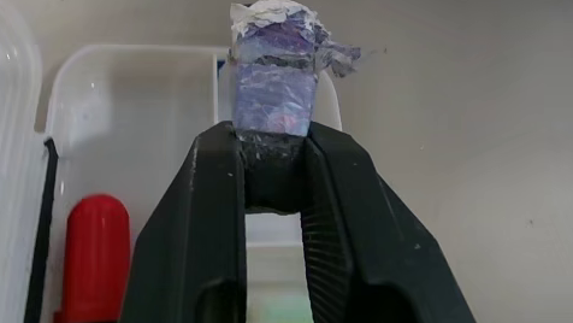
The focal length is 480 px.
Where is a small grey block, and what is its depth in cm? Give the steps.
Pixel: (271, 83)
Edge pixels: (295, 1), (295, 135)
Size in pixels = 135 - 1 = 134 px
Actual size ≈ 2.8 cm
Depth = focal length · actual size / size in pixels = 480 · 2.8 / 134 = 10.0 cm
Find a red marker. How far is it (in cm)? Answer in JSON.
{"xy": [96, 254], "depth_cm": 12.8}
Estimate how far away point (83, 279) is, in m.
0.126
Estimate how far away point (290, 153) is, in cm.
8.8
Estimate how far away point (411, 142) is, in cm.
15.8
